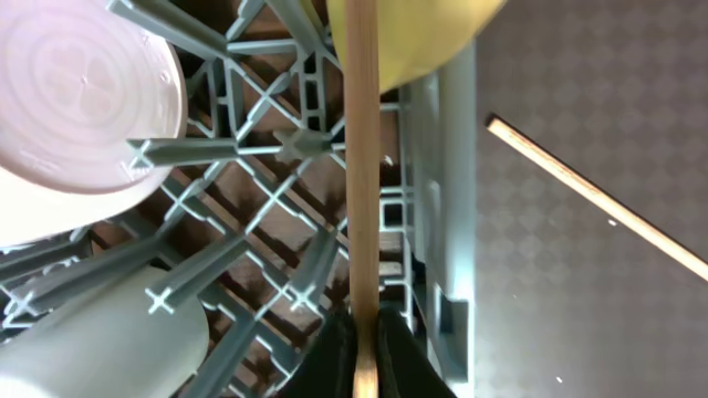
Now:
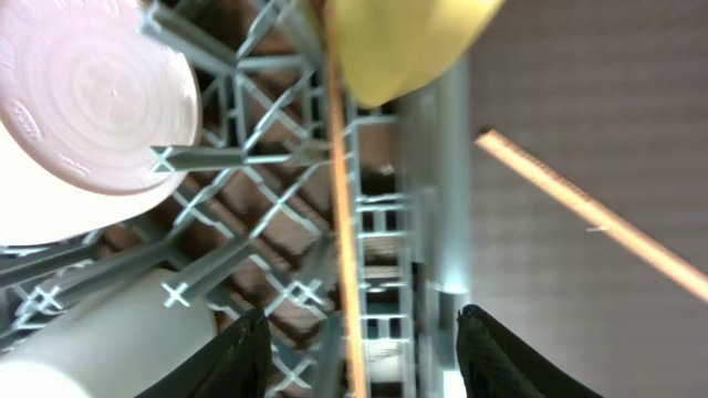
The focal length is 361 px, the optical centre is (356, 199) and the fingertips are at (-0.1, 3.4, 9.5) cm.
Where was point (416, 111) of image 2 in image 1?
[419, 99]
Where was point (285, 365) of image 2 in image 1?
[281, 365]
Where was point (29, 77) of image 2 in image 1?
out of view
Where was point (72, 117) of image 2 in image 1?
[35, 108]
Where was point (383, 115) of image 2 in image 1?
[383, 102]
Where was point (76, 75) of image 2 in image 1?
[38, 60]
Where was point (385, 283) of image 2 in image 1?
[387, 280]
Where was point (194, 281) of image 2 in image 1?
[180, 286]
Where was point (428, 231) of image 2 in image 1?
[432, 230]
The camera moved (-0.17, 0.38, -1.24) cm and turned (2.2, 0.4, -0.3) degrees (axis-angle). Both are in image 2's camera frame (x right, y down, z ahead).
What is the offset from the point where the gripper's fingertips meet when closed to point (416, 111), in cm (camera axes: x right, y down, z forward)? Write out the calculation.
Match in image 1: (419, 99)
Lens distortion: small
Corrected for the turn = (419, 99) rotated by (-2.2, -0.4, 0.3) degrees = (416, 114)
Parallax in y = 114 − 111 = 3 px, too small to triangulate
Depth ≈ 16.6 cm
Right of the camera = (x − centre x) × depth ÷ focal length = (416 − 356) × 16.6 ÷ 361 = 2.8 cm
Down from the camera = (y − centre y) × depth ÷ focal length = (111 − 199) × 16.6 ÷ 361 = -4.0 cm
Offset = (right, down, depth) − fingertips = (2.8, -4.0, 16.6) − (-0.1, 3.4, 9.5) = (2.9, -7.4, 7.1) cm
Between the fingers? no
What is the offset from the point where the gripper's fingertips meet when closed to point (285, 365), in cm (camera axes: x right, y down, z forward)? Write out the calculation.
Match in image 1: (281, 365)
Lens distortion: small
Corrected for the turn = (281, 365) rotated by (-2.2, -0.4, 0.3) degrees = (276, 382)
Parallax in y = 382 − 365 = 17 px
Pixels from centre = 382 − 199 = 183 px
Depth = (focal length × move down − pixels from centre × move ahead) ÷ parallax = (361 × 0.38 − 183 × (-1.24)) ÷ 17 = (137.18 − (-226.92)) ÷ 17 = 364.1 ÷ 17 = 21.4 cm
Right of the camera = (x − centre x) × depth ÷ focal length = (285 − 356) × 21.4 ÷ 361 = -4.2 cm
Down from the camera = (y − centre y) × depth ÷ focal length = (365 − 199) × 21.4 ÷ 361 = 9.8 cm
Offset = (right, down, depth) − fingertips = (-4.2, 9.8, 21.4) − (-0.1, 3.4, 9.5) = (-4.1, 6.4, 11.9) cm
Between the fingers? no
